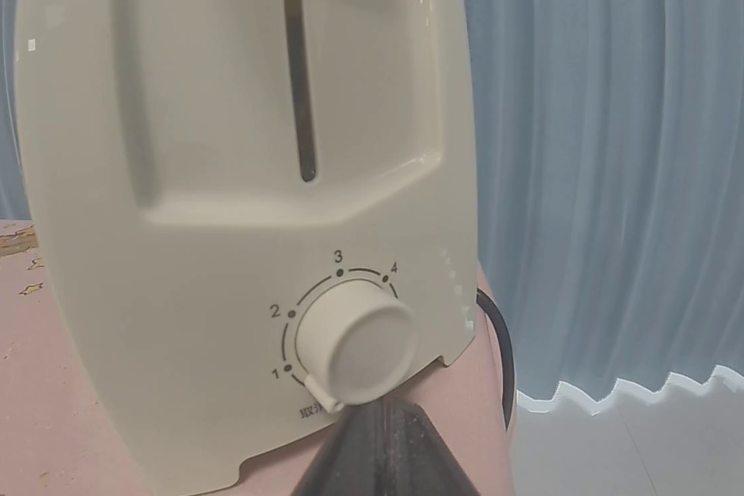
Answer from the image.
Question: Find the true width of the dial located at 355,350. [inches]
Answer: Around 1.2 inches across.

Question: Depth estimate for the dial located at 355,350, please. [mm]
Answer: Somewhere near 76 millimetres.

